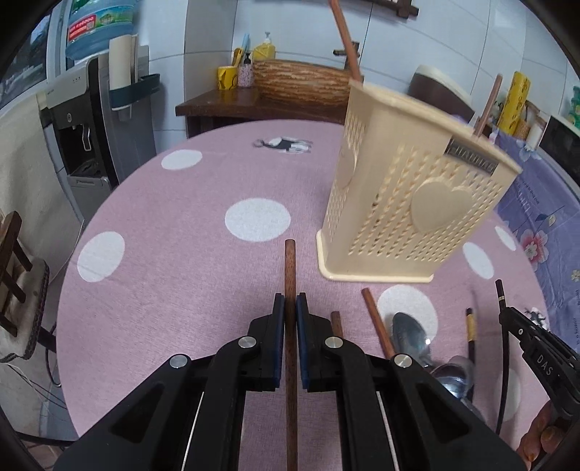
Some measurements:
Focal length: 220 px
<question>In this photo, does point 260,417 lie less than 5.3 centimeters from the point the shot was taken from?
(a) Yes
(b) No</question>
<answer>(b) No</answer>
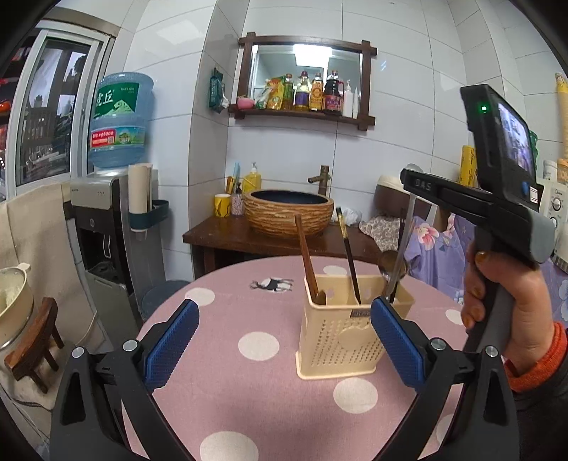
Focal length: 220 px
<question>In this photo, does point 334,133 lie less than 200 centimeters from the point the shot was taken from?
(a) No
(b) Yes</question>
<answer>(b) Yes</answer>
